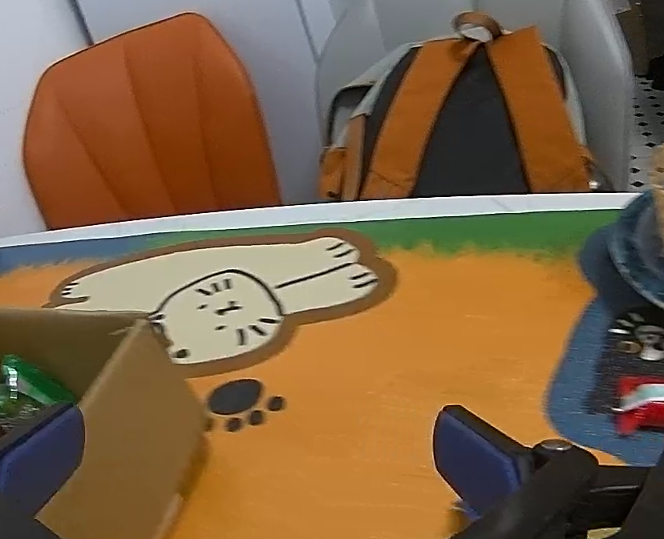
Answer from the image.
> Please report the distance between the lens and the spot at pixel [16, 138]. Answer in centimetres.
The depth is 102.8 centimetres.
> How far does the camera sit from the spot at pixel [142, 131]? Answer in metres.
It's about 1.108 metres away.
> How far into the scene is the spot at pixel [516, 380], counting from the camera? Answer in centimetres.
Maybe 32.5 centimetres.
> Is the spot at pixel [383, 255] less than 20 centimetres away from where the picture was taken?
no
